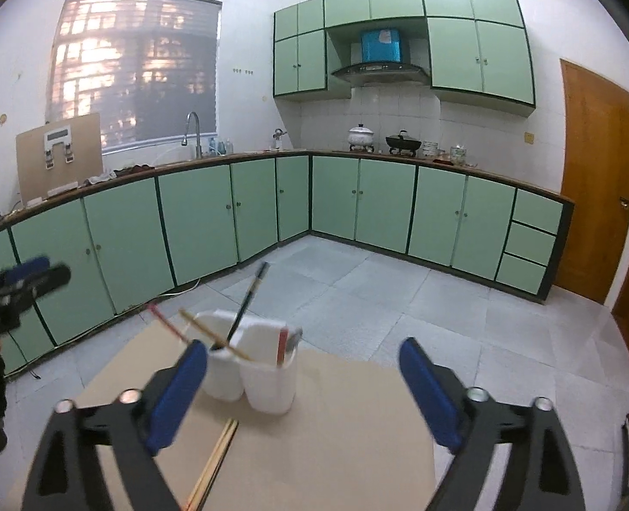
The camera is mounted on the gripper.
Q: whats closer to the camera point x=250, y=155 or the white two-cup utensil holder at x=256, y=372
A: the white two-cup utensil holder at x=256, y=372
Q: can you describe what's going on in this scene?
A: two dark gripper jaws with blue pads reach in over a tan tabletop, where a white holder has some sticks in it and a few more sticks lie nearby. behind it is a kitchen with a long run of cabinets, a range hood over the stove and a window with a blind. there's a wooden door on the right and a pale tiled floor.
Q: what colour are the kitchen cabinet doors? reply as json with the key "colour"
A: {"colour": "green"}
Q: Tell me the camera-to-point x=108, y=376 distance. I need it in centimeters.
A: approx. 33.8 centimetres
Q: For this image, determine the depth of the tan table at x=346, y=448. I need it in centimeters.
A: approx. 27.8 centimetres
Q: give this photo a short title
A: robot grippers in a kitchen
